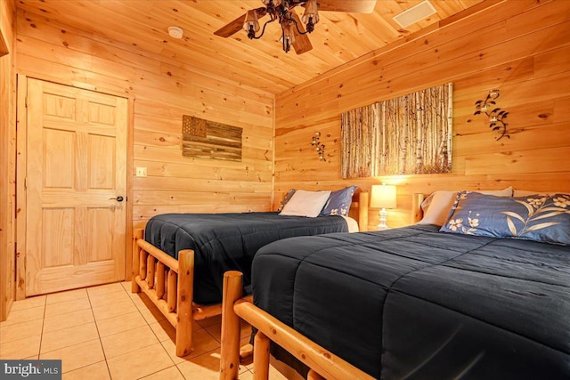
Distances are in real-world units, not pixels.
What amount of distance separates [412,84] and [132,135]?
301cm

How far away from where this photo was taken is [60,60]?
2695 millimetres

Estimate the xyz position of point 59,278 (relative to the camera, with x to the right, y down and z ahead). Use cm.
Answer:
(-216, 85, 268)

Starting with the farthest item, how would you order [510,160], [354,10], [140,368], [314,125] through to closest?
[314,125] > [510,160] > [354,10] > [140,368]

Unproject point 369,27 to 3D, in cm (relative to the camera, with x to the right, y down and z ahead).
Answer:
(81, -156, 268)

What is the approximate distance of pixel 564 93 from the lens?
1.99 metres

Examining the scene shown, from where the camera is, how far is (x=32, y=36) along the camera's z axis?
257 centimetres

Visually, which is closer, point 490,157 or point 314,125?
point 490,157

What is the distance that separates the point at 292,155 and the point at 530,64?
8.80 ft

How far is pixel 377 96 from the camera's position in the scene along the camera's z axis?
3107 millimetres

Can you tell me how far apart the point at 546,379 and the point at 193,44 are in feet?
11.5

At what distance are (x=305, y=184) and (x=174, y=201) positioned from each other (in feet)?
5.66

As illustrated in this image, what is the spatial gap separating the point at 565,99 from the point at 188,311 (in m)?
2.95

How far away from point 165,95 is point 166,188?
110 cm

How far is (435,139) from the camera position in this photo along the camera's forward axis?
261cm

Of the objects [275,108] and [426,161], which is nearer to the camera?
[426,161]

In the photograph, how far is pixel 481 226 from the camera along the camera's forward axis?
5.78 feet

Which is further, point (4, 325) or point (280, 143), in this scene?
point (280, 143)

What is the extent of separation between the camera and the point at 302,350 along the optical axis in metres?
1.01

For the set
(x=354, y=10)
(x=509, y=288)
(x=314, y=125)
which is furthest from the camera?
(x=314, y=125)

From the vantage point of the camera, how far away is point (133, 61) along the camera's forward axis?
3107 mm

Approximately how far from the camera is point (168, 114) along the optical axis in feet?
11.0

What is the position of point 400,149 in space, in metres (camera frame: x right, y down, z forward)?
(1.18, -0.41, 2.87)
